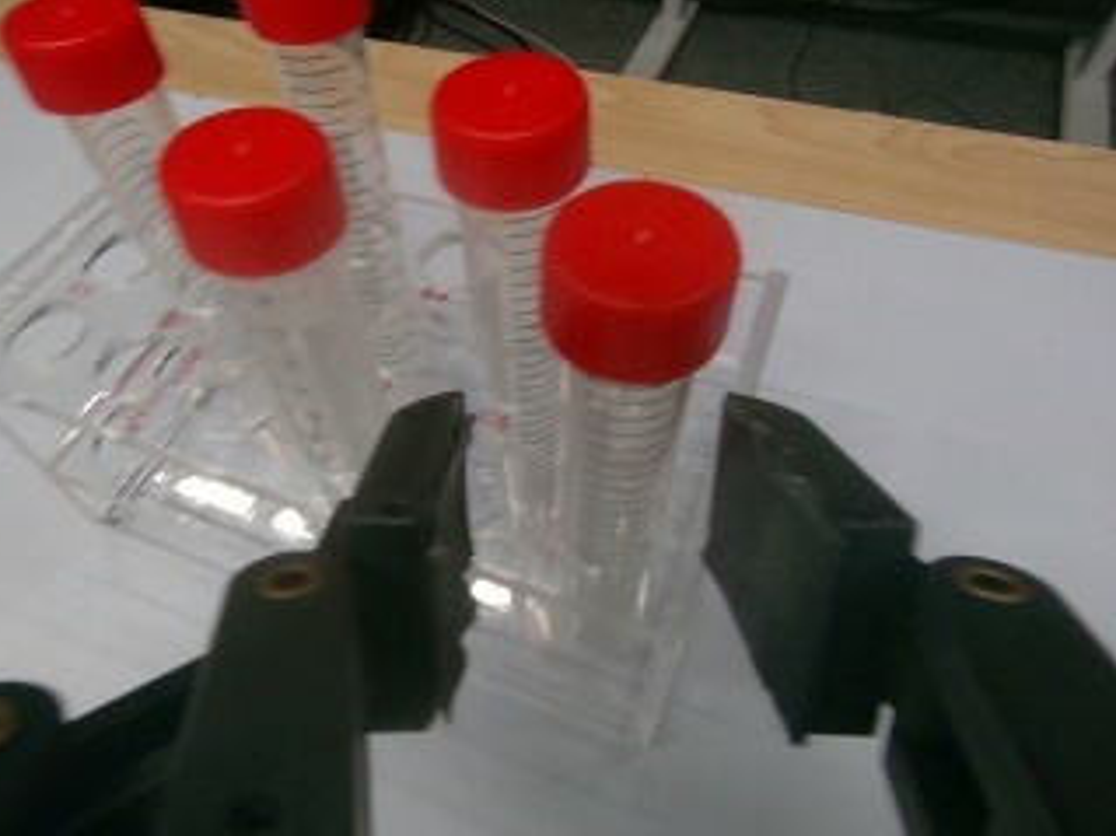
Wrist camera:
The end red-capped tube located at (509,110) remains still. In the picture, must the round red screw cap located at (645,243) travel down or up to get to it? up
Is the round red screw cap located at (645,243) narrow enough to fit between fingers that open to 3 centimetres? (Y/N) Y
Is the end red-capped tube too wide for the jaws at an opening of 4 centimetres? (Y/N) N
